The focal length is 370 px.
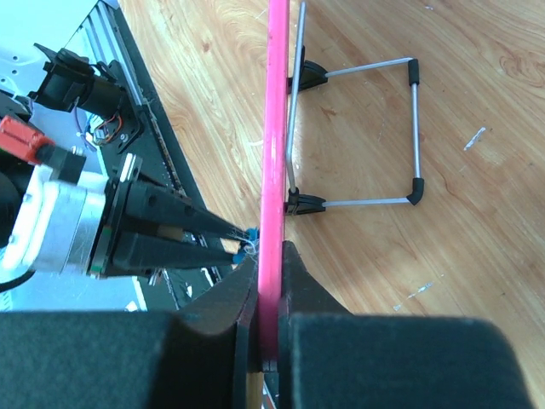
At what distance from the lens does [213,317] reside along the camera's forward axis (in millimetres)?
75

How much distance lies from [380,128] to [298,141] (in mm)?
98

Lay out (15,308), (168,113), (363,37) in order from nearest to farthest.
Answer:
(363,37)
(168,113)
(15,308)

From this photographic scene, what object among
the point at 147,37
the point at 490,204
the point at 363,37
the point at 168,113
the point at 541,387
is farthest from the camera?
the point at 147,37

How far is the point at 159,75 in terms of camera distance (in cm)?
62.2

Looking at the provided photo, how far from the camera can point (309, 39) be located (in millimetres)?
452

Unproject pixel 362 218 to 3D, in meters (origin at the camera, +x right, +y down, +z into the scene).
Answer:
(0.091, 0.014, 0.365)

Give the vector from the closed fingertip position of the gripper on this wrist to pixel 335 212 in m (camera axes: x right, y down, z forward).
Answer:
(0.065, -0.010, 0.235)

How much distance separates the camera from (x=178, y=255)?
24.9 cm

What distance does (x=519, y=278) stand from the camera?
0.279m

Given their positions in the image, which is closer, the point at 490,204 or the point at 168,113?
the point at 490,204

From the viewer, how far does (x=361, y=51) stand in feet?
1.330

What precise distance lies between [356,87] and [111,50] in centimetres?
55.1

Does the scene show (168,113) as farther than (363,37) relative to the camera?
Yes

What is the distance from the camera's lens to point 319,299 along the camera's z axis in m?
0.087

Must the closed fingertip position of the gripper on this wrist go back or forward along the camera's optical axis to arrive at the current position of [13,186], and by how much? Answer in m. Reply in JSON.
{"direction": "forward", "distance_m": 0.087}

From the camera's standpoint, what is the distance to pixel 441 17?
1.180 ft

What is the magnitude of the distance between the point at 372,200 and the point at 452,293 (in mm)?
111

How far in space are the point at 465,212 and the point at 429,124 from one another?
92 mm

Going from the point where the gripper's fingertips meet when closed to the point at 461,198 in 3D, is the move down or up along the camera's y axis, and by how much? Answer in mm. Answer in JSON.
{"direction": "up", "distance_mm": 24}

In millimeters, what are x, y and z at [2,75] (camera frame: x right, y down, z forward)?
(-350, -168, 488)

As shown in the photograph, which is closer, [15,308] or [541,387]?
[541,387]

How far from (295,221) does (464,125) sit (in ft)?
0.638

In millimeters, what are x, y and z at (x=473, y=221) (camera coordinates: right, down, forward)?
(174, 14, 307)

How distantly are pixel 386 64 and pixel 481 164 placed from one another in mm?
147

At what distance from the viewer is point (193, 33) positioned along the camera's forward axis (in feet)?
1.942

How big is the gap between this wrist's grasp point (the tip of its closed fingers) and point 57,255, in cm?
10.1
